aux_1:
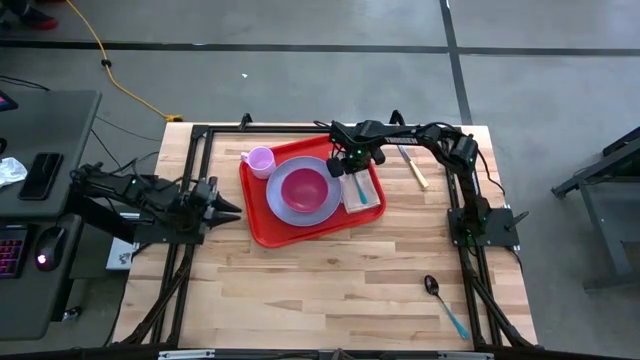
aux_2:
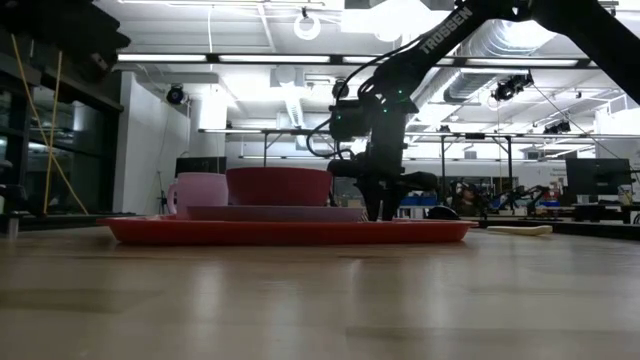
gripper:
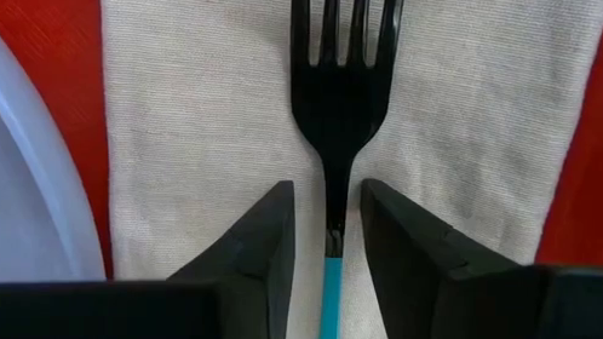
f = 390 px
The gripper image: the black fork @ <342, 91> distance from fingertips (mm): 29
